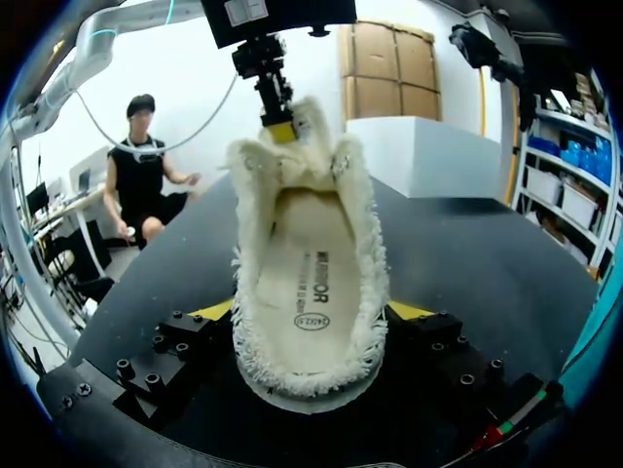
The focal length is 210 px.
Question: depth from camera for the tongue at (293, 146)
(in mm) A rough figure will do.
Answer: 169 mm

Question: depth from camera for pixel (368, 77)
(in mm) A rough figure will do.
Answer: 1101 mm

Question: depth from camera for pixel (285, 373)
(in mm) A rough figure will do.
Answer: 69 mm

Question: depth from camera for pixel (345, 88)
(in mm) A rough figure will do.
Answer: 1164 mm

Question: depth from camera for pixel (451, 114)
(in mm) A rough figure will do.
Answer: 1200 mm

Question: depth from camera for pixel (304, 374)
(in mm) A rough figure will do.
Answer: 70 mm

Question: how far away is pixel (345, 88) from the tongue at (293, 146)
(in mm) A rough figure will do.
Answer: 1368 mm

